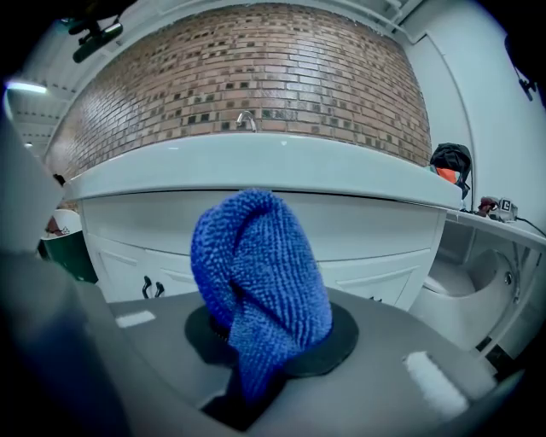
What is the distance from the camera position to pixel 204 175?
0.344 feet

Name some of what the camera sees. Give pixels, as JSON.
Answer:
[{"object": "bunched blue cloth", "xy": [260, 273]}, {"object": "low white fixture", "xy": [479, 291]}]

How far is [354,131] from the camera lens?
552 millimetres

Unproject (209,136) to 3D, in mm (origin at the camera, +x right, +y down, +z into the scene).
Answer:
(-60, -74, 99)

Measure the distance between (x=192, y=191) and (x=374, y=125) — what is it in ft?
3.049

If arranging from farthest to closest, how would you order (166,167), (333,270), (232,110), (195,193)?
1. (232,110)
2. (333,270)
3. (195,193)
4. (166,167)

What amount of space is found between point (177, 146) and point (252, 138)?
0.074m

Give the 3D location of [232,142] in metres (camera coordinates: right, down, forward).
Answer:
(-0.037, -0.065, 0.101)

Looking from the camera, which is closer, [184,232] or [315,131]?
[184,232]

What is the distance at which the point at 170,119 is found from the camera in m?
0.495

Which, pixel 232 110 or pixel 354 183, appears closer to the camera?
pixel 354 183

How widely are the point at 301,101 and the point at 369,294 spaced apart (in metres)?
0.796

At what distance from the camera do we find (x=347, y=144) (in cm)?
10.5

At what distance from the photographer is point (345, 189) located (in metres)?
0.113

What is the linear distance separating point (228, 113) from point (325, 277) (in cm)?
75.4

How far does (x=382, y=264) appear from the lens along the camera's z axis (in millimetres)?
178

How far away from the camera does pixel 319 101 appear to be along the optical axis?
1.679 ft

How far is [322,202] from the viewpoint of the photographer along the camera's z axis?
0.154 meters
